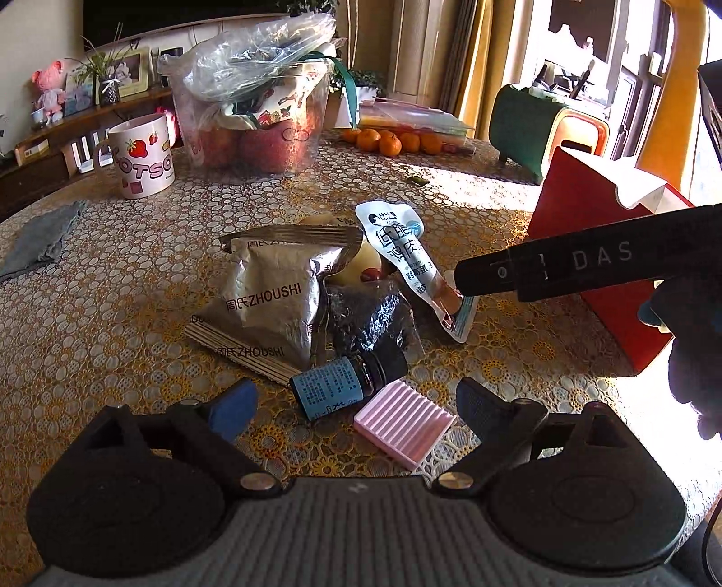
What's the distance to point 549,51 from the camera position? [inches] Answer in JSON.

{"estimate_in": 46.5}

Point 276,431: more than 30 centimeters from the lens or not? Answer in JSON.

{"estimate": false}

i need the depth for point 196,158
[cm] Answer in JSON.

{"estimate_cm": 36.2}

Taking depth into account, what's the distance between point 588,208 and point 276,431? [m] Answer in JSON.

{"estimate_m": 0.306}

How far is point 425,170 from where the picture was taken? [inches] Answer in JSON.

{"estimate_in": 17.6}

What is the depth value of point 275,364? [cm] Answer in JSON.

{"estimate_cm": 19.5}

